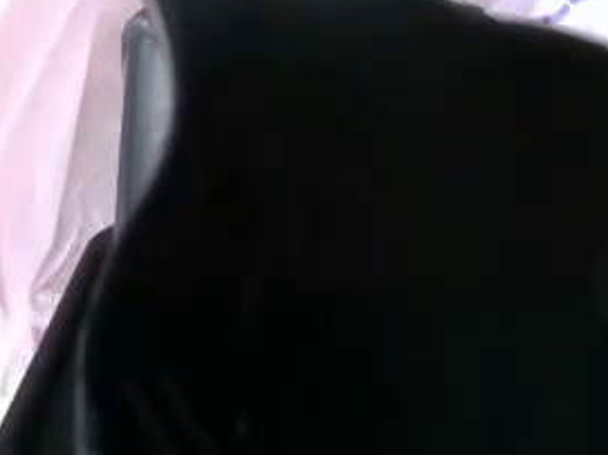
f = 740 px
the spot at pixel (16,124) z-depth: 26.6 cm.
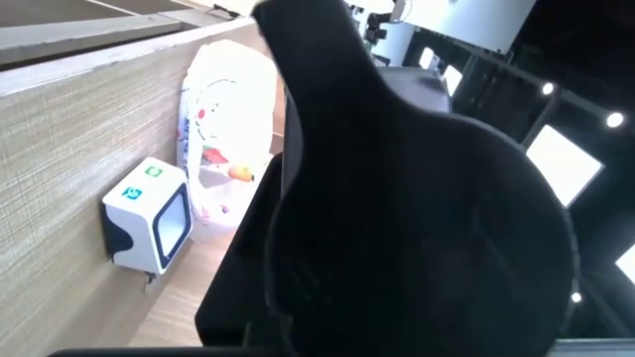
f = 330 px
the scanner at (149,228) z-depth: 36.3 cm.
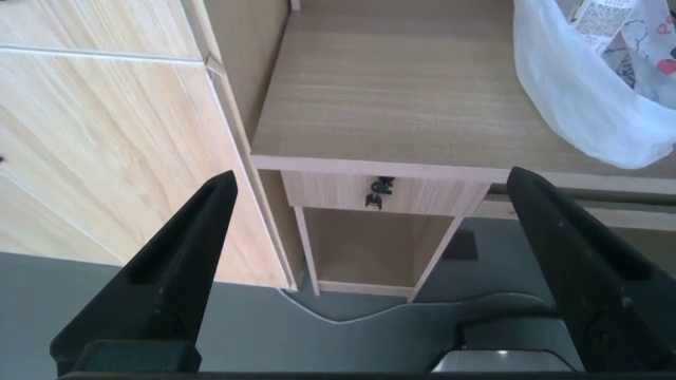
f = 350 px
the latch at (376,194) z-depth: 47.1 cm.
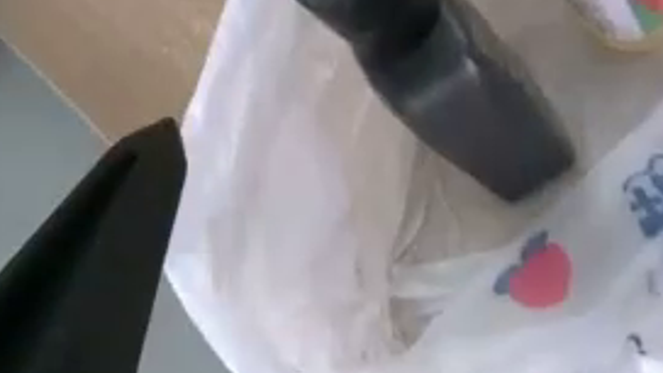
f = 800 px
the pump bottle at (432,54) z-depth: 24.1 cm.
